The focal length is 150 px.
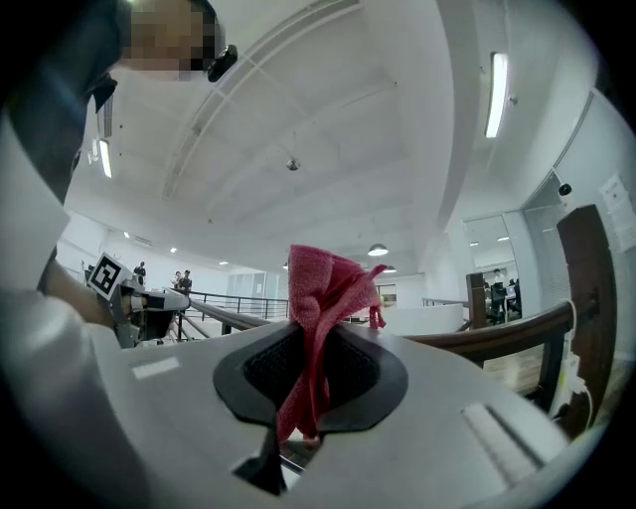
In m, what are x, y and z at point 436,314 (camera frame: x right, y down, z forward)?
(1.194, 0.657, 1.197)

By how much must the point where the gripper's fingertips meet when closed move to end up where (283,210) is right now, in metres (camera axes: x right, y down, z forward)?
(-0.928, -1.134, 3.941)

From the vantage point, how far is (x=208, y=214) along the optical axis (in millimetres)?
3927

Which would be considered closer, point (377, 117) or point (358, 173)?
point (377, 117)

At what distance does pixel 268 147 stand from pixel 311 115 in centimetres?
91.6

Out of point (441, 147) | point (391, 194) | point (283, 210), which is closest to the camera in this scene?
point (441, 147)

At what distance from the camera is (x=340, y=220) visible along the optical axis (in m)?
4.407

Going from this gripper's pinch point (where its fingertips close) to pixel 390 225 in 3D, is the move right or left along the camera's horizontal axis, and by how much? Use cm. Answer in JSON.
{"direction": "right", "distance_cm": 228.3}

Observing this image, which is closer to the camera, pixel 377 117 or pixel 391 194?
pixel 377 117

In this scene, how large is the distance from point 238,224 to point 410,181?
496.5 centimetres

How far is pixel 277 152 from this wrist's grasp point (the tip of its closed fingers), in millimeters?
2888

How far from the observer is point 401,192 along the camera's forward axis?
309.9cm

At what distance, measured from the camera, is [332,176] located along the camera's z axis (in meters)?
2.856

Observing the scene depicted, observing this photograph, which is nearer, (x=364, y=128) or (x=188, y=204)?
(x=364, y=128)

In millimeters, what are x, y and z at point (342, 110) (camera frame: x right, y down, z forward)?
(342, -1888, 1604)

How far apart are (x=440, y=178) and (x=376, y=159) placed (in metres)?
1.649

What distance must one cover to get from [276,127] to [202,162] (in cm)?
170.7

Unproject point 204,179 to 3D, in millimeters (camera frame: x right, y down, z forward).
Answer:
(-2515, -1549, 2696)

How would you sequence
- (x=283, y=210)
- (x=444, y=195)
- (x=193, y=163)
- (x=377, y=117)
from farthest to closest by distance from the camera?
(x=283, y=210) → (x=193, y=163) → (x=377, y=117) → (x=444, y=195)

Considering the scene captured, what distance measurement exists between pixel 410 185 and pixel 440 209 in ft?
5.474

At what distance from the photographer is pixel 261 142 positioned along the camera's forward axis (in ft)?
6.890

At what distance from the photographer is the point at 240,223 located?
454.5 centimetres

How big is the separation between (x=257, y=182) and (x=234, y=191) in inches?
28.85

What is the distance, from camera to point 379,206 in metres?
3.659

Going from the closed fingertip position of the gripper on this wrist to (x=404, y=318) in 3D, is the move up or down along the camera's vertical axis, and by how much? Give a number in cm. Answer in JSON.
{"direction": "down", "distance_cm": 67.9}

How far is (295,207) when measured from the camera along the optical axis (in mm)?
3908

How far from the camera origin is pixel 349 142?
2115 millimetres
